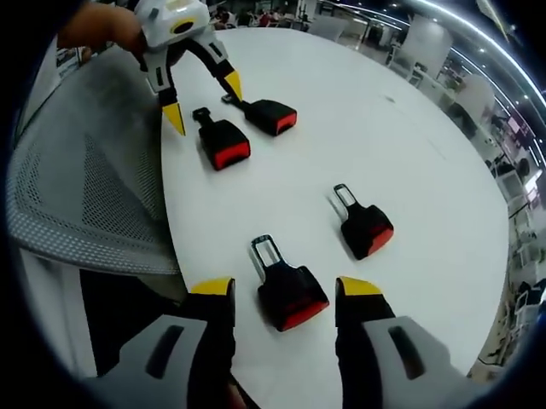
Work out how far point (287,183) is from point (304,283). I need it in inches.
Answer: 4.9 inches
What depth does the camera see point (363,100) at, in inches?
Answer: 15.8 inches
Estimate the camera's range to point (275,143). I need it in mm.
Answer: 258 millimeters
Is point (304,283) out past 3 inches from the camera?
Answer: yes
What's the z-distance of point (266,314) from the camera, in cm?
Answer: 14.6 centimeters
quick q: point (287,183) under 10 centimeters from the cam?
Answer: no
